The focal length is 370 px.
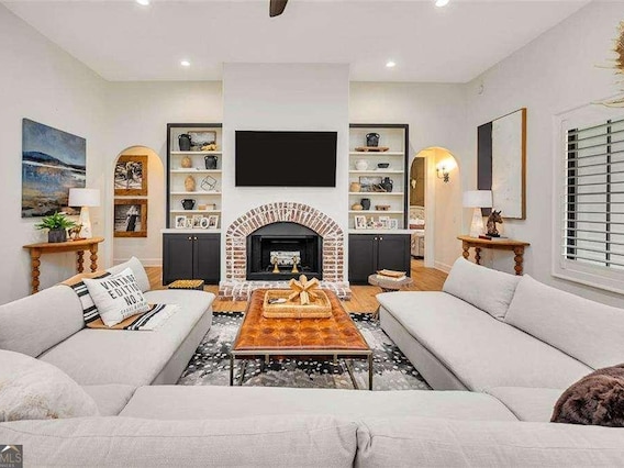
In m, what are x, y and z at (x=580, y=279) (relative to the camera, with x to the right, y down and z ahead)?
(2.66, 0.45, 3.70)

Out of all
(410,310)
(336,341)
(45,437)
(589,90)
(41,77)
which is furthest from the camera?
(41,77)

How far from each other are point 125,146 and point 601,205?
627cm

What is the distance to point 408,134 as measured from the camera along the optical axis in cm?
599

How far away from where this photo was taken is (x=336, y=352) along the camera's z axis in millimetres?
2127

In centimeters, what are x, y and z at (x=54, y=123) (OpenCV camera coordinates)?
(-321, -137, 451)

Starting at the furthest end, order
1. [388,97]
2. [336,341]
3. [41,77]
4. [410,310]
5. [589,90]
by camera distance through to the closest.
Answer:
[388,97]
[41,77]
[589,90]
[410,310]
[336,341]

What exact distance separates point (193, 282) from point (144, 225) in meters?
4.11

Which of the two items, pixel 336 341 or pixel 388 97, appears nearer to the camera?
pixel 336 341

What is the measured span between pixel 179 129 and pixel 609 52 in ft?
18.2

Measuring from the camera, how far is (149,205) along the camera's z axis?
761 cm

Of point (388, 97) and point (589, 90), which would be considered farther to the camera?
point (388, 97)

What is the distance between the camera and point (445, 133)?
19.9 feet

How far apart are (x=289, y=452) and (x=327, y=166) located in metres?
4.60

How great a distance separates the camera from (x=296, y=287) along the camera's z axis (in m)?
3.05

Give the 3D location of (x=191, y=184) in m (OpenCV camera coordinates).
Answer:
(-1.96, -0.81, 5.94)

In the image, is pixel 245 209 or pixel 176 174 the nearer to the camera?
pixel 245 209

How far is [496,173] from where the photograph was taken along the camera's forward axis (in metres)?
5.21

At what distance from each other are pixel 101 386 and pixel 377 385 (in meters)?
1.67

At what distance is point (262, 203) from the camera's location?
5.17 m

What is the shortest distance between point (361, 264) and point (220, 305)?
2339 millimetres

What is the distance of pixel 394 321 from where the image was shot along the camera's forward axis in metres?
3.12

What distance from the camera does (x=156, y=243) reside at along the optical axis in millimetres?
7642
